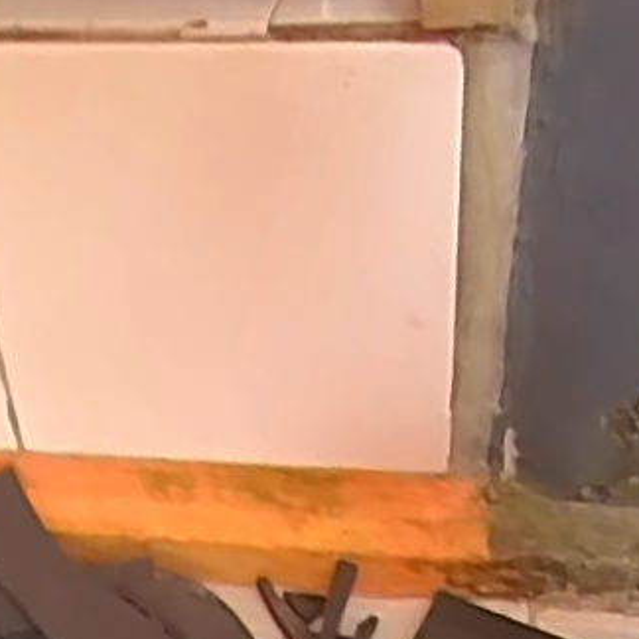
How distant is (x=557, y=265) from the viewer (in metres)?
0.713

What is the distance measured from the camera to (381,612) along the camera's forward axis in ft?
2.573

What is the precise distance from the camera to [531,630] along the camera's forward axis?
75.6cm

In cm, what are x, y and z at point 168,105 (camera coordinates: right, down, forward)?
(-8.7, -12.3, 68.2)

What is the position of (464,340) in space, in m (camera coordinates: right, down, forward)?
(0.089, 0.013, 0.731)

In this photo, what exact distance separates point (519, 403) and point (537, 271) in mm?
98

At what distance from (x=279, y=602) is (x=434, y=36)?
375 millimetres

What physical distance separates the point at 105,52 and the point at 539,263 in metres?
0.277

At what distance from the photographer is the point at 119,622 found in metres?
0.710

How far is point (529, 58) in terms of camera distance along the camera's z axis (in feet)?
2.091

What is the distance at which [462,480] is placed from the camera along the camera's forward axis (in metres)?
0.787

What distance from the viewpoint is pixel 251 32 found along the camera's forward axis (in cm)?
63.8

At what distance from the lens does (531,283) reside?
70.9cm

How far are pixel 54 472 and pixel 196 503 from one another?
0.102 m

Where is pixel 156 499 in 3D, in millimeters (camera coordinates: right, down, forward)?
(-112, 124, 807)

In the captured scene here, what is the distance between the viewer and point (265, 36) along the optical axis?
2.073ft
